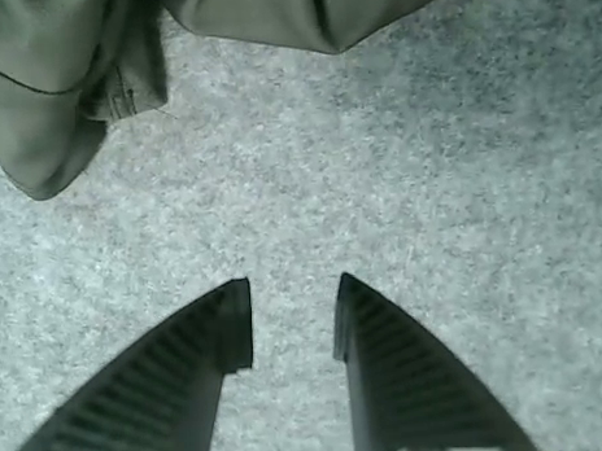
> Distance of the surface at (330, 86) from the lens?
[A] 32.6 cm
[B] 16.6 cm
[B]
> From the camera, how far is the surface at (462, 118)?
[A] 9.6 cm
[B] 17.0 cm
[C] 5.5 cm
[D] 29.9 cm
[B]
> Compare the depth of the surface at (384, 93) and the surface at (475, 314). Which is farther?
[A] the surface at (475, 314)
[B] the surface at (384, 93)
[A]
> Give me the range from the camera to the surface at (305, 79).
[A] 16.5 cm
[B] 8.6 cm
[A]
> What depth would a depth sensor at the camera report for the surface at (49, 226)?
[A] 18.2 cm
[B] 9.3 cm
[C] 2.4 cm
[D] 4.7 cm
[A]
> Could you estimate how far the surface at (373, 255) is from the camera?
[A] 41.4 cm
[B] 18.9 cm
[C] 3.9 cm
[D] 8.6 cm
[B]
